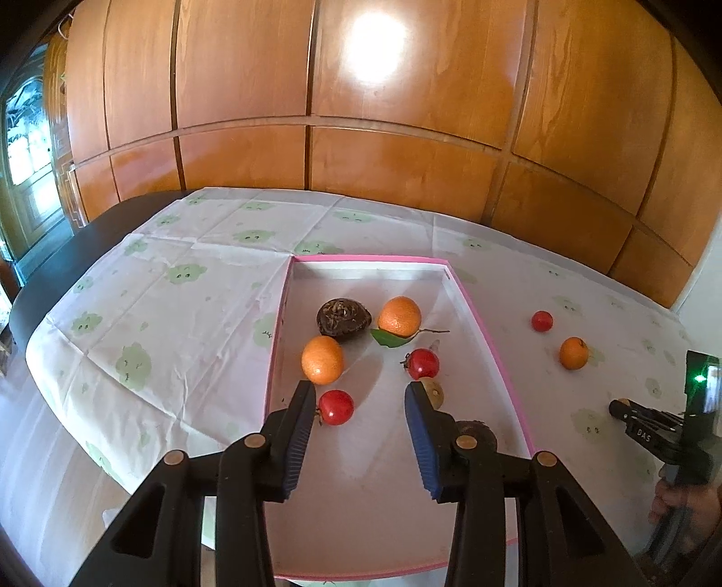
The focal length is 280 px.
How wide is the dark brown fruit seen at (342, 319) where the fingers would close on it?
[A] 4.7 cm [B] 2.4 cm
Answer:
A
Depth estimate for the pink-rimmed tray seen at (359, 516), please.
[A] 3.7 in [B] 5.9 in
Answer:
B
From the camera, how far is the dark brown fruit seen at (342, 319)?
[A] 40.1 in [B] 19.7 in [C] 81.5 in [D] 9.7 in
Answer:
D
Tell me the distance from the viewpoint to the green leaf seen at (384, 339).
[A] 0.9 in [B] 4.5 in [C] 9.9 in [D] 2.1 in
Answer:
C
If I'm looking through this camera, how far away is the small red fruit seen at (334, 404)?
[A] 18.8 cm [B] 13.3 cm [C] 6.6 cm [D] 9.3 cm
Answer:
A
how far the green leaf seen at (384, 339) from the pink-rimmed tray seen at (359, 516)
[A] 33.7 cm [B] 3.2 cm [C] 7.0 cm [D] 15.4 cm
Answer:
D
